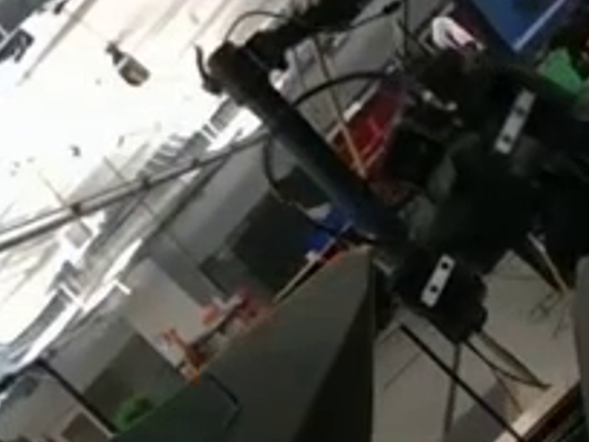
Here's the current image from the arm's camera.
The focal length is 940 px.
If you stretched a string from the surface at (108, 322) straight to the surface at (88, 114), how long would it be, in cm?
About 104.3cm, straight-line.

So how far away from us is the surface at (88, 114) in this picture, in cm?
Close to 479.6cm.

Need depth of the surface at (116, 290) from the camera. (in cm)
It's roughly 484.8cm from the lens.

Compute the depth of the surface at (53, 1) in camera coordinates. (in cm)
405.0cm or so.

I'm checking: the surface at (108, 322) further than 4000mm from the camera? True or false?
true

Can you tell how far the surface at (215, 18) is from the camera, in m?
Around 4.870m.

